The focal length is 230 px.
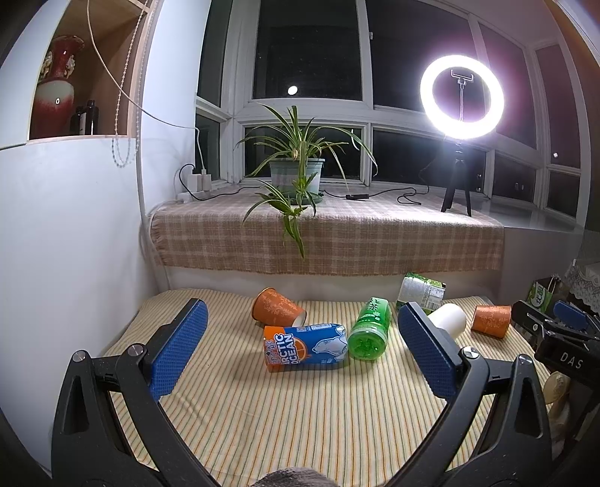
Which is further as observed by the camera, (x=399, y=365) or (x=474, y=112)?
(x=474, y=112)

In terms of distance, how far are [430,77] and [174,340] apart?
0.767 meters

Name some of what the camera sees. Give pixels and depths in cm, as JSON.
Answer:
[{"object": "blue can", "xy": [306, 346], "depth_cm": 30.4}]

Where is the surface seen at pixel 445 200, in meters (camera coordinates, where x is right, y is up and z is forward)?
(0.402, 0.103, 0.545)

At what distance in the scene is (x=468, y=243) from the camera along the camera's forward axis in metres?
0.463

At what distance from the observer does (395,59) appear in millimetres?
937

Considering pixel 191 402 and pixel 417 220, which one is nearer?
pixel 191 402

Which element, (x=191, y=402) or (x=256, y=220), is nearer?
(x=191, y=402)

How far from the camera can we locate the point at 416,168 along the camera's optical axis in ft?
3.794

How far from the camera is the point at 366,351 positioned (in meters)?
0.325

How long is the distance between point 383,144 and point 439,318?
3.432ft

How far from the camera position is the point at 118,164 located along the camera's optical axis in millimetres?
368

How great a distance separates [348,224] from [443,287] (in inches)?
9.55

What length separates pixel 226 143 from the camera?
1.075 meters

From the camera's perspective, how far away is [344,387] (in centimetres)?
28.2

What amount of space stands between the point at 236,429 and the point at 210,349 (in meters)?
0.162

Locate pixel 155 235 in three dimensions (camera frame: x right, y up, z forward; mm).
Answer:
(-352, 5, 483)

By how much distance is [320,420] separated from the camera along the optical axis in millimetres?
228
